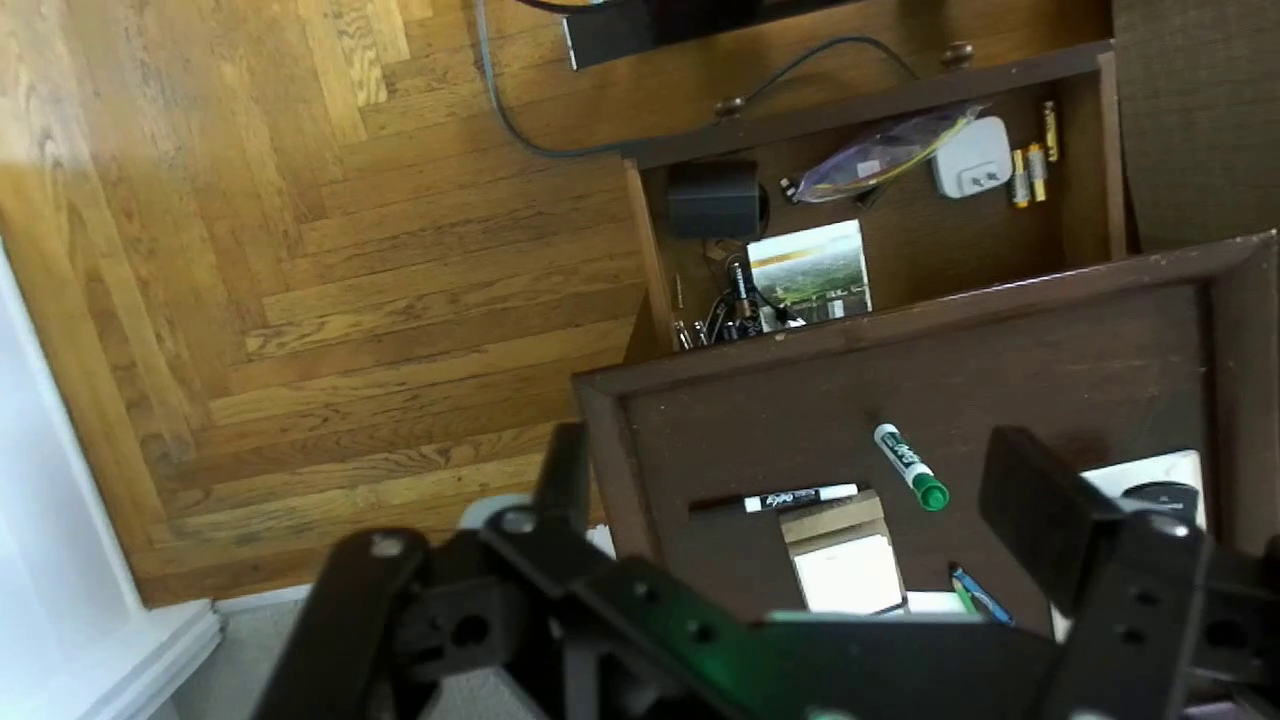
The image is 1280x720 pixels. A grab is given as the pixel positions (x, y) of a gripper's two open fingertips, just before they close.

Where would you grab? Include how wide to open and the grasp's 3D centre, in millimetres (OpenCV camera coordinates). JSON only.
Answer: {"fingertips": [[896, 494], [944, 462]], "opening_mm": 38, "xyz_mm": [185, 78, 494]}

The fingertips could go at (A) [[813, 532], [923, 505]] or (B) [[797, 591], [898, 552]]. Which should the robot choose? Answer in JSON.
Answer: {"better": "B", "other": "finger_hits_object"}

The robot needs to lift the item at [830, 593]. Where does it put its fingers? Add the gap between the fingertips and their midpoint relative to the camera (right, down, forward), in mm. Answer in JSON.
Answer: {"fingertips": [[788, 567], [895, 539]], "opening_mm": 90, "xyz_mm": [161, 157, 602]}

